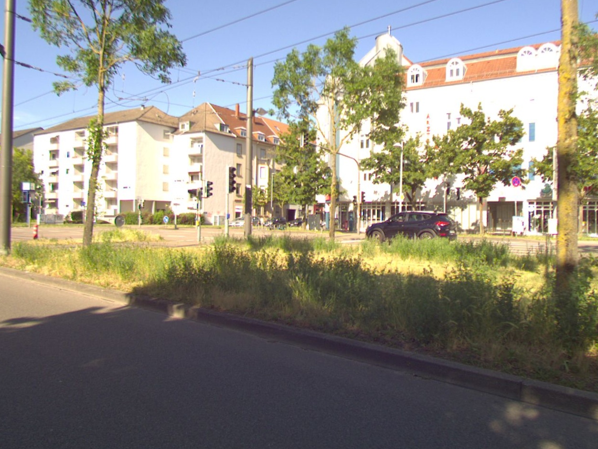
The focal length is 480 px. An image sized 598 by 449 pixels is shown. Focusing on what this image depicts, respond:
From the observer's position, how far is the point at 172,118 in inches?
3078

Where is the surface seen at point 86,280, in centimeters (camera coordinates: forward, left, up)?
(915, 397, -101)

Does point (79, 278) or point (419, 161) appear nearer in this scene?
point (79, 278)

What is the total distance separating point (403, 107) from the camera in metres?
18.6

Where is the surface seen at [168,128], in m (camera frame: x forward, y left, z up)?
(74.66, 20.22, 14.51)

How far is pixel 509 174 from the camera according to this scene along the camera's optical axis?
100ft

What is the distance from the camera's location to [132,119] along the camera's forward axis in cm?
7210

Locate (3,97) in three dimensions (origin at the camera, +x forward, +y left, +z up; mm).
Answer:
(14198, 8643, 3612)

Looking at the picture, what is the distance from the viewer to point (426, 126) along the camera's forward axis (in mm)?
45360

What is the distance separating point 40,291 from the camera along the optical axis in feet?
30.3

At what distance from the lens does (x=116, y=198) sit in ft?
237

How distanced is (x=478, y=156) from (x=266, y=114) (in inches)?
587

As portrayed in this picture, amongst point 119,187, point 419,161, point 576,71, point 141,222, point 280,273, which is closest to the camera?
point 576,71

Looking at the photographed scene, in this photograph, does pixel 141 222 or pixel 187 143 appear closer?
pixel 141 222

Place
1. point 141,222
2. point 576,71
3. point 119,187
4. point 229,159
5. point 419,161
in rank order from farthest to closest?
1. point 229,159
2. point 119,187
3. point 141,222
4. point 419,161
5. point 576,71

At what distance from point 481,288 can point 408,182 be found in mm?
29439

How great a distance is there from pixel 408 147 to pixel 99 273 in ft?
104

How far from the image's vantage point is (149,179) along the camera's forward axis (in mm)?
72172

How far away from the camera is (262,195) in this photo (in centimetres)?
7530

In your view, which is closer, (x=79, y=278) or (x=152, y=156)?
(x=79, y=278)

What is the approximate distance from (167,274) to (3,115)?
9.59m

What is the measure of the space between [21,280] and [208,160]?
63.6 m

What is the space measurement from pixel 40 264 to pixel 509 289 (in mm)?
9808
